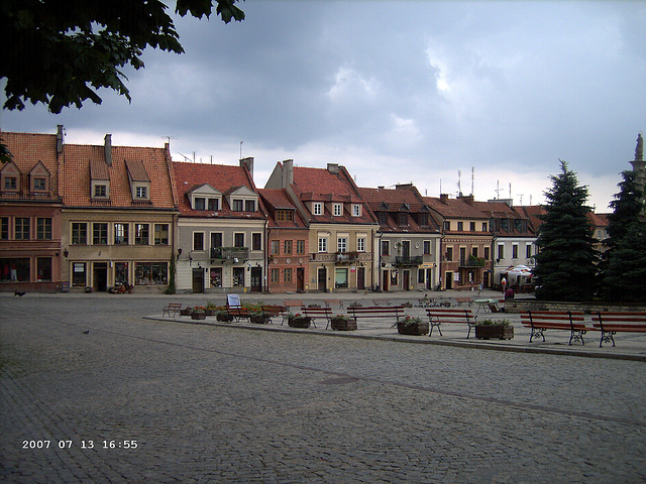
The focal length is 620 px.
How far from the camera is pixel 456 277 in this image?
66.9 m

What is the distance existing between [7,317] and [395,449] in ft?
89.6

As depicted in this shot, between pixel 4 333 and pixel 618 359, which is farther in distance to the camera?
pixel 4 333

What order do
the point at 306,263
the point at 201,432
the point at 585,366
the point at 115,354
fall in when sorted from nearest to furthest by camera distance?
1. the point at 201,432
2. the point at 585,366
3. the point at 115,354
4. the point at 306,263

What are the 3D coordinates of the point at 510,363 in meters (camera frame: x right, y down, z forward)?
(4.58, 2.97, 15.16)

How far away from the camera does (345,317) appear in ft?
78.7

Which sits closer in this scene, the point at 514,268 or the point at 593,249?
the point at 593,249

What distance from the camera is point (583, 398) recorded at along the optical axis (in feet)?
35.9

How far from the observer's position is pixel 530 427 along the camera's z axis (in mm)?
9227

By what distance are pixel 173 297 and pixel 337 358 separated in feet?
106

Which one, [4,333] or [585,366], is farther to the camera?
[4,333]

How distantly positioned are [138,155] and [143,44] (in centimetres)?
4752

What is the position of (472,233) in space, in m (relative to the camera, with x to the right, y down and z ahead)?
(16.40, -0.94, 67.88)

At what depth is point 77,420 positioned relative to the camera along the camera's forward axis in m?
10.0

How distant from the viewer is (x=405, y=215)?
63.8 m

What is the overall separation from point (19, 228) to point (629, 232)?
4031 centimetres

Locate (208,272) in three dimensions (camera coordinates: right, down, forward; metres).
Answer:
(-9.50, 2.55, 51.44)

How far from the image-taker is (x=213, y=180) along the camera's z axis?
54750 mm

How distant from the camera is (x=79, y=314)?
109ft

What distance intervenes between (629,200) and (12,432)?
34.6m

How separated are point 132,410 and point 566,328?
505 inches

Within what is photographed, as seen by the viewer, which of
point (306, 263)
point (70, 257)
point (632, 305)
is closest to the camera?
point (632, 305)

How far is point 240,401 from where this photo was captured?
1129 cm
